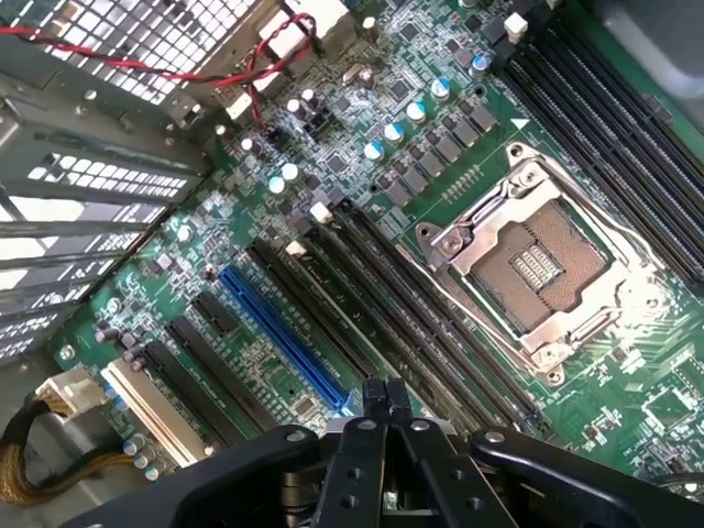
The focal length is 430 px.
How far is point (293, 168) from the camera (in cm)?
20.8
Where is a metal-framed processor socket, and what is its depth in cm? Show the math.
Pixel: (539, 265)
Edge pixels: (482, 197), (605, 329)
Size in pixels = sqrt((605 - 482)^2 + (329 - 197)^2) = 180 px
Physical size ≈ 8.3 cm
Distance = focal length * physical size / size in pixels = 430 * 8.3 / 180 = 19.8 cm
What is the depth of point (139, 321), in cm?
23.6
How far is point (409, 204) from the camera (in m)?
0.209
